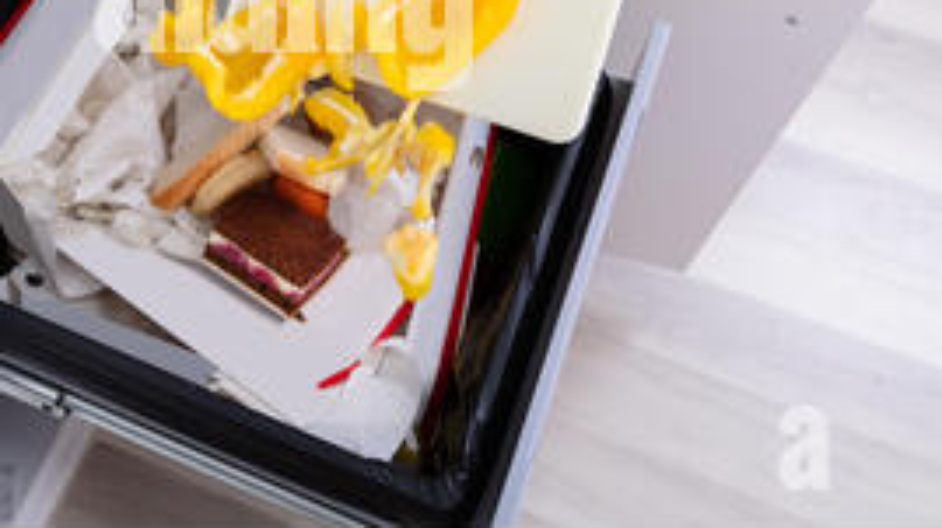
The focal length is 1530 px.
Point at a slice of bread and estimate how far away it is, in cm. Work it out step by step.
Location: (208, 159)
Edges: (152, 201), (285, 106)
Span in pixels = sqrt((285 - 152)^2 + (201 - 106)^2) = 163 px
Real span: about 9.6 cm
Depth = focal length * real span / span in pixels = 1530 * 9.6 / 163 = 90.1 cm
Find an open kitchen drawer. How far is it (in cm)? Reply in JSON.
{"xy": [141, 382], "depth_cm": 82.1}
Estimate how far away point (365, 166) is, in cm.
86.1
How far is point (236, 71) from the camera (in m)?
0.847
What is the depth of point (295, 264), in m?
0.877
